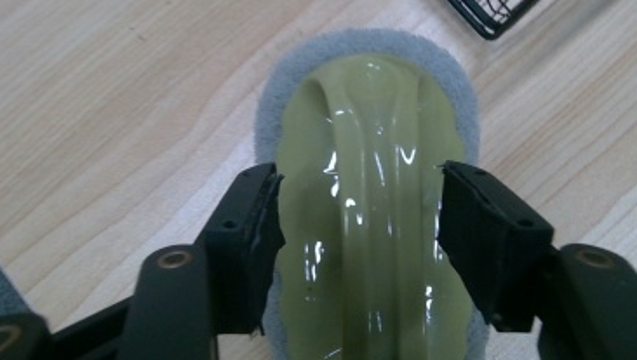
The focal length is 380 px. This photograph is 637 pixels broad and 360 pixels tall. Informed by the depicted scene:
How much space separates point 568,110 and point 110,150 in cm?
19.2

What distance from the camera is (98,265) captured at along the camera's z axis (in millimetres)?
160

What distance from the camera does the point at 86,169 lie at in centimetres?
16.3

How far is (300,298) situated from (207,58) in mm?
110

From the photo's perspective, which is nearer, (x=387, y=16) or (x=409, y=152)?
(x=409, y=152)

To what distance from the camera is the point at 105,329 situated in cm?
6.2

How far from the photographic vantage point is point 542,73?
0.502ft

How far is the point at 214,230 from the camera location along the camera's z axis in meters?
0.07

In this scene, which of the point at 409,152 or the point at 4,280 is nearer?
the point at 409,152

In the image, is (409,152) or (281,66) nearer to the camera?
(409,152)

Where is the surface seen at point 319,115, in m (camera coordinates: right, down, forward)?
(0.000, -0.018, 0.108)

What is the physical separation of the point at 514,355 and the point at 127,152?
0.18 m

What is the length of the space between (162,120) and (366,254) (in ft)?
0.37

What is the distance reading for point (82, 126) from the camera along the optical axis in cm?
16.4

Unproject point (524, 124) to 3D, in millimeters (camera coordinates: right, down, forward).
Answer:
(84, -23, 153)

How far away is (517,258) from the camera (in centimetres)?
7.0

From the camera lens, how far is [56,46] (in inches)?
6.56

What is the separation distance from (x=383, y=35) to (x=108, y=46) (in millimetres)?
120

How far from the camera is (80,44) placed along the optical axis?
0.17 metres

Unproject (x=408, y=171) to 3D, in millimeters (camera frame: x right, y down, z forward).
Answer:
(22, -2, 94)

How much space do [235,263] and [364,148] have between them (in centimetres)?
4.2
